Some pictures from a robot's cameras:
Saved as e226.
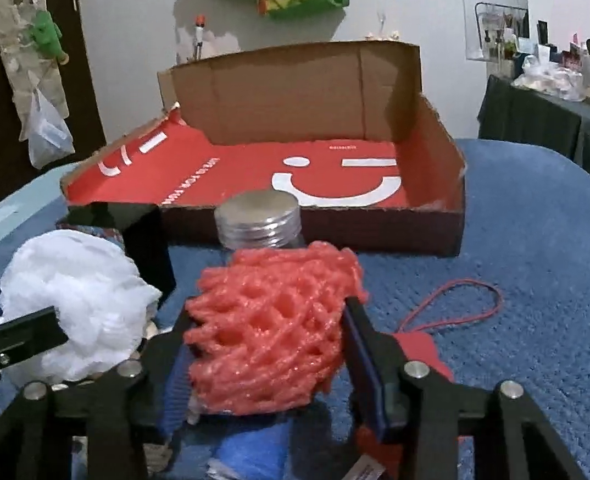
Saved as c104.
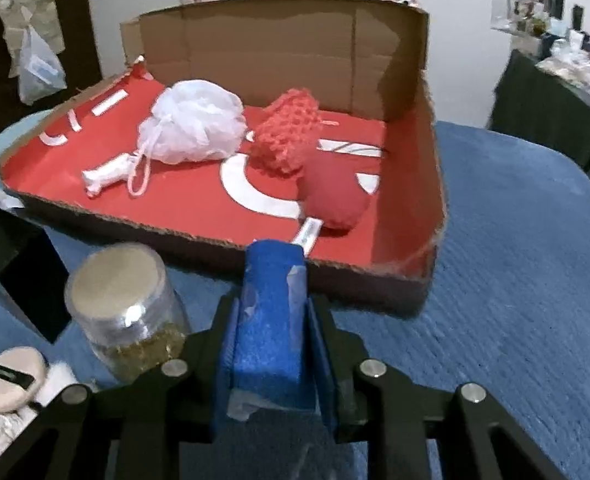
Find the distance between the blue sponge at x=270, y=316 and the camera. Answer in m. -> 0.114
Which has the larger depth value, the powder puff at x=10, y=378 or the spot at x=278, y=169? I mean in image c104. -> spot at x=278, y=169
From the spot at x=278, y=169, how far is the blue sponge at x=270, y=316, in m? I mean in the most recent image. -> 0.193
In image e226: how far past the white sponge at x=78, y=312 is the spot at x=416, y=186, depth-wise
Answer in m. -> 0.183
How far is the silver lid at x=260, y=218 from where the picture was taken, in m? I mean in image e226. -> 0.147
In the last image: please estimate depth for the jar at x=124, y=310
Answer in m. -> 0.098
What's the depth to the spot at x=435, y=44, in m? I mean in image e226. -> 1.048
